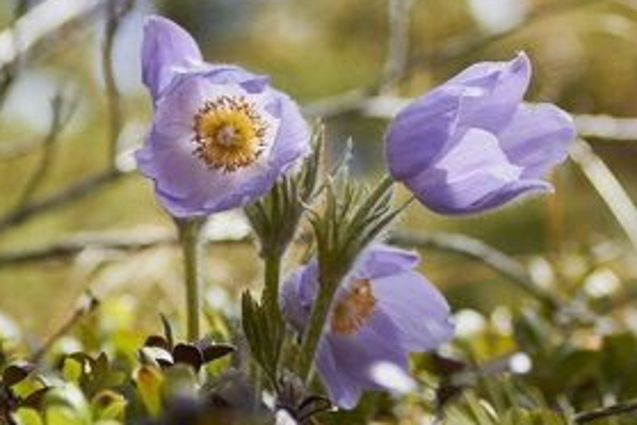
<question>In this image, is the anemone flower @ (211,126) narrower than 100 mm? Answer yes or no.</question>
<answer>yes</answer>
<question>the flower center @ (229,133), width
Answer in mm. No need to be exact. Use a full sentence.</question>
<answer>A grasp on the flower center @ (229,133) requires a jaw opening of about 20 mm.</answer>
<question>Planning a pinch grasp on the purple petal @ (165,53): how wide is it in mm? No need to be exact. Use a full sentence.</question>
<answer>The true width of the purple petal @ (165,53) is 15 mm.</answer>
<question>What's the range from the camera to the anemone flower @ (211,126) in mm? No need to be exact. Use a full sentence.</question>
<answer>The range from the camera to the anemone flower @ (211,126) is 640 mm.</answer>
